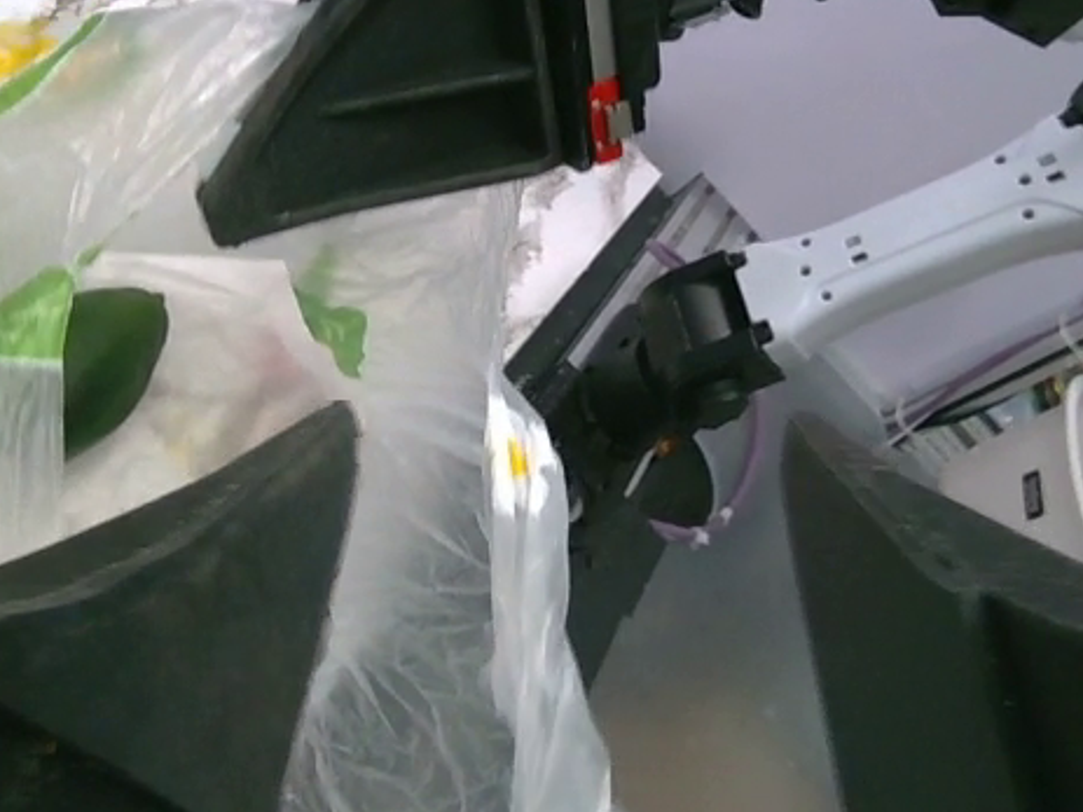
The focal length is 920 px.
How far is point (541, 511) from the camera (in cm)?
20.5
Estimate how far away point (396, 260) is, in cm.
24.9
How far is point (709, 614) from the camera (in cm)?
59.5
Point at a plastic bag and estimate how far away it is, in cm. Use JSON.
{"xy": [22, 153], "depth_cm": 18.2}
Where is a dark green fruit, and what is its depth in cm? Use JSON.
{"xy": [120, 324], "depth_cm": 39.3}
